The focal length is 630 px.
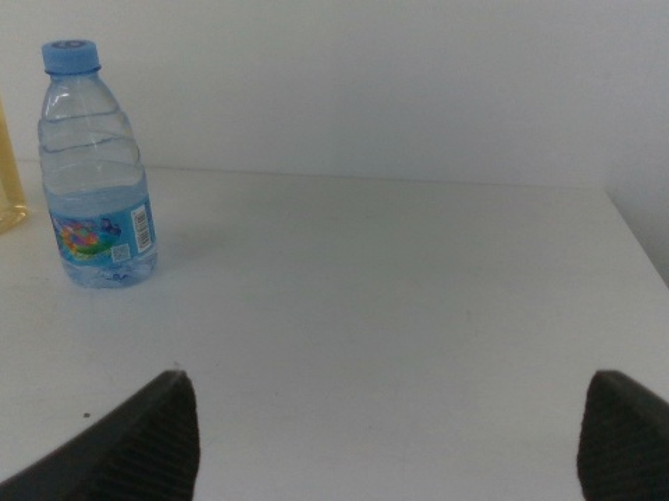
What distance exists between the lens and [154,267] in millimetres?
467

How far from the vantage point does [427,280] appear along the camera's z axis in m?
0.468

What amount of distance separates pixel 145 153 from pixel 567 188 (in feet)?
1.390

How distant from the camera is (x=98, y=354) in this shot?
0.387 metres

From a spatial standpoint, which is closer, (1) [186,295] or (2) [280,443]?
(2) [280,443]

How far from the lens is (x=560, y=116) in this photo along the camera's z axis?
589mm

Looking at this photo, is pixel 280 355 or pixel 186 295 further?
pixel 186 295

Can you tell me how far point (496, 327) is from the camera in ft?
1.368

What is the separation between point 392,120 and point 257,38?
0.475ft

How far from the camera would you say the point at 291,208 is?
1.885ft

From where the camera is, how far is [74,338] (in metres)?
0.399

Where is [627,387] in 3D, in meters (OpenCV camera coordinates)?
(0.050, 0.023, 0.106)

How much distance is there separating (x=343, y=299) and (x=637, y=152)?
349mm

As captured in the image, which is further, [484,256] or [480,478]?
[484,256]

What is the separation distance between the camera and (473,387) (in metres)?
0.364

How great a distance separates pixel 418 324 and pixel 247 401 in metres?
0.128

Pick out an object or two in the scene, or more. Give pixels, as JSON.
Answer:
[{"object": "water bottle", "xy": [98, 167]}]

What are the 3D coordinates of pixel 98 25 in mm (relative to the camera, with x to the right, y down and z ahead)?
(-214, -204, 578)
